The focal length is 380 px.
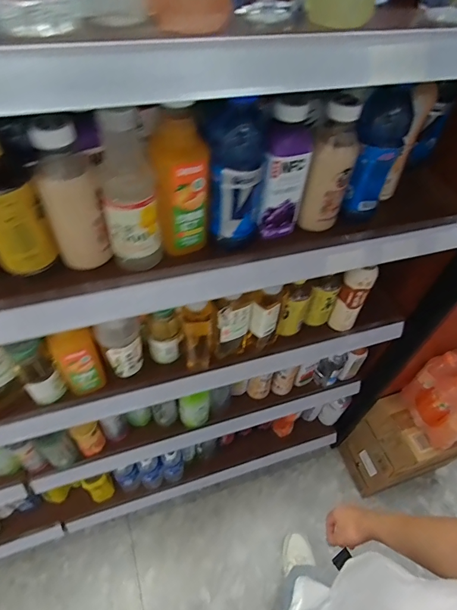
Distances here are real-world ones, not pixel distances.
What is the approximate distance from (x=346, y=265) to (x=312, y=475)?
1.035 metres

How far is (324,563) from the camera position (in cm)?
118.9

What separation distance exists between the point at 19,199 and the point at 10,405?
1.444ft

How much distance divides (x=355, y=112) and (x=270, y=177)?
125 mm

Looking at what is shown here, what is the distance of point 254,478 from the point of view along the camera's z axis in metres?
1.348

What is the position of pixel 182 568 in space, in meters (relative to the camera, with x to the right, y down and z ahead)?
(-0.145, 0.834, 1.218)

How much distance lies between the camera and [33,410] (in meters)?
0.710

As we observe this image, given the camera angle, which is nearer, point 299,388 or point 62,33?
point 62,33

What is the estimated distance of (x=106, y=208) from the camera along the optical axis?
1.473ft

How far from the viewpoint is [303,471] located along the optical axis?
1.377 m

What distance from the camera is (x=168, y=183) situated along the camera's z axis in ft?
1.461

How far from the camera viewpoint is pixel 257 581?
1.211 meters

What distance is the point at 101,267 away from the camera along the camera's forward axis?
20.13 inches

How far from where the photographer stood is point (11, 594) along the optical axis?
115.3 cm

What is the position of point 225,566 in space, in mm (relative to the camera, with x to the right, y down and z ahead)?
(-9, 834, 1223)

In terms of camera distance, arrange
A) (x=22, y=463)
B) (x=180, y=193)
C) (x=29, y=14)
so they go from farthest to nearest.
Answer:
(x=22, y=463) > (x=180, y=193) > (x=29, y=14)

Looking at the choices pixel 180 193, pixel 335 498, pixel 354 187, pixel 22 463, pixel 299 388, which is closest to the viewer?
pixel 180 193

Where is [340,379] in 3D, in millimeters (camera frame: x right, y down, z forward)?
(322, 213, 1102)

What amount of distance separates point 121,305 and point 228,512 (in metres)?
1.021

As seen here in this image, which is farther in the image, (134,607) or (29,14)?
(134,607)

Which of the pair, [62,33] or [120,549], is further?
[120,549]

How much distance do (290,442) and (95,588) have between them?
2.473ft

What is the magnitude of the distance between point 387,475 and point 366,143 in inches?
40.56
